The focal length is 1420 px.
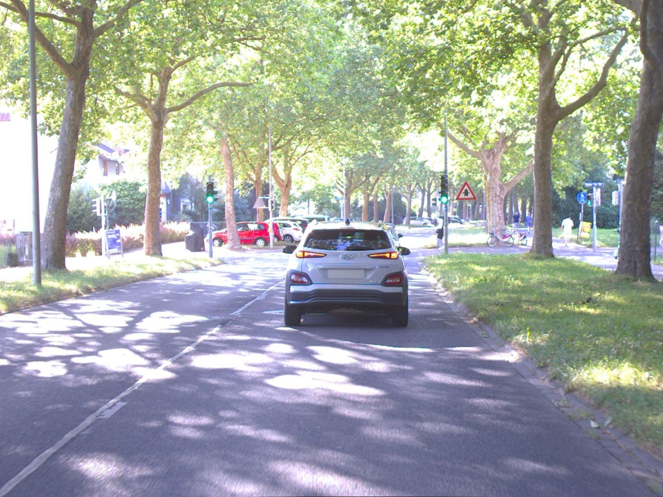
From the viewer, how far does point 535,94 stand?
161ft

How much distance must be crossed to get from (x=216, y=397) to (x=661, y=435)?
4.20 m

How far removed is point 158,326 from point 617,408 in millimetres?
10513

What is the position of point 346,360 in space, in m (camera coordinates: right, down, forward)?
(0.17, 1.23, 15.76)

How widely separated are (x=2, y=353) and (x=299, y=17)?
120 feet

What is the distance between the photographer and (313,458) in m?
9.28

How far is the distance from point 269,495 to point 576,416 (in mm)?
3939

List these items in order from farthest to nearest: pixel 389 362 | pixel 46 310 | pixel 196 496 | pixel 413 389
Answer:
1. pixel 46 310
2. pixel 389 362
3. pixel 413 389
4. pixel 196 496

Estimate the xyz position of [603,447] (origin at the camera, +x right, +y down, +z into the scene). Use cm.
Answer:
(188, 136, 977)

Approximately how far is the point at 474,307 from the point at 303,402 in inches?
509

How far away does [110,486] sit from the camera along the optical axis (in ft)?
26.8

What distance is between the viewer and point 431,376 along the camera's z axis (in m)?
14.2

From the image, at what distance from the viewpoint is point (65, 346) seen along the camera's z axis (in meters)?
17.3

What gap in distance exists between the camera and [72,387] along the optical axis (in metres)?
13.1

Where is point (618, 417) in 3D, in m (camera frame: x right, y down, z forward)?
(2.19, 1.28, 10.81)

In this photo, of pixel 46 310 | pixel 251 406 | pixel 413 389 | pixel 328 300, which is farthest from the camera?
pixel 46 310

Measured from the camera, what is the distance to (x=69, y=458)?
9.17m

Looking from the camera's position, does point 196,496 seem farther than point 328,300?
No

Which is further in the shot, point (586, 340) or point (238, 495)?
point (586, 340)

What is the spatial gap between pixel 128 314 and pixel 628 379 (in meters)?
12.6

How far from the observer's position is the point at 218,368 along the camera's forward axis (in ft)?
48.3

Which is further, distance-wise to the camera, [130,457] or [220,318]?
[220,318]

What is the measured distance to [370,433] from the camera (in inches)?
405
